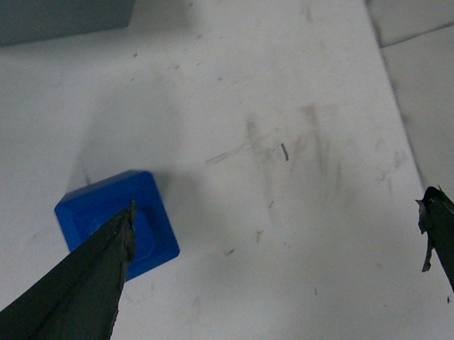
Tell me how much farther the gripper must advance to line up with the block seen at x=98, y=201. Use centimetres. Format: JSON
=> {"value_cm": 4.5}
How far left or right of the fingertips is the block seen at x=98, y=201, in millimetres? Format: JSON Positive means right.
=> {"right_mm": -70}
